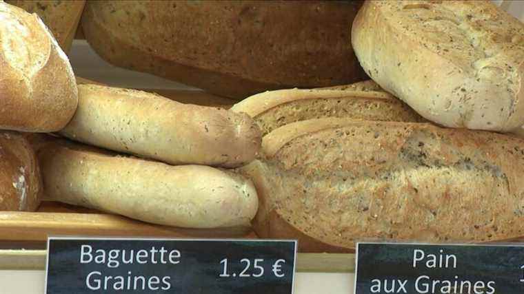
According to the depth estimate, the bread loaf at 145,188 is 1.29 metres from the camera.
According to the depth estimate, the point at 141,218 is 1.30 metres from the camera.
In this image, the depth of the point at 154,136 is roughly 1.31 metres.
